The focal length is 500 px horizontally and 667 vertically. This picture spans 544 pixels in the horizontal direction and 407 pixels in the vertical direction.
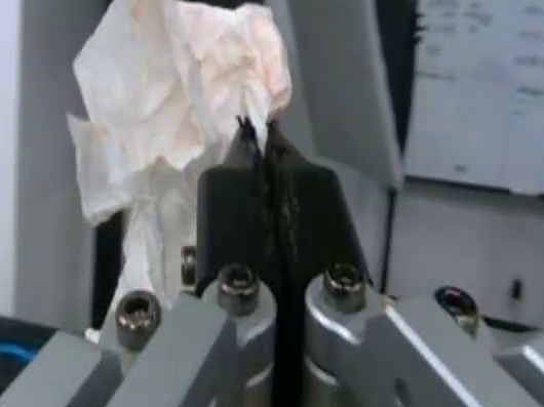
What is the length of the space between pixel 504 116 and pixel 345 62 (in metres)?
1.271

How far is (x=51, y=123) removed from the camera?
2.511 ft

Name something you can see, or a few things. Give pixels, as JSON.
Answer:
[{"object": "tissue", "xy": [171, 83]}]

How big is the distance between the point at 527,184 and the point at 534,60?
0.440m

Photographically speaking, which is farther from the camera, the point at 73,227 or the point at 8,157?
the point at 73,227

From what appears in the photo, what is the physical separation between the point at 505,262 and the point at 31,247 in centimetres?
263.6

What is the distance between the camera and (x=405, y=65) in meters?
1.663

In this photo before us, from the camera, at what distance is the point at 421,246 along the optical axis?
2.865m

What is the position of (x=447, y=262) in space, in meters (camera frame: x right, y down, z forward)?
(0.942, 0.236, 2.868)

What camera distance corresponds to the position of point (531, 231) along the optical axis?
2793 mm

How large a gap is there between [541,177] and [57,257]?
2.368 meters

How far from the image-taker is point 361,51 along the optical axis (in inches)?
59.32

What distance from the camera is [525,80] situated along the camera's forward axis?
2.467 meters

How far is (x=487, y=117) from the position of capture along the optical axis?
2.516 metres

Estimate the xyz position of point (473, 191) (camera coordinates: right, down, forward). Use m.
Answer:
(1.061, -0.056, 2.790)

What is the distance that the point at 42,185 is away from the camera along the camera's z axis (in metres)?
0.765
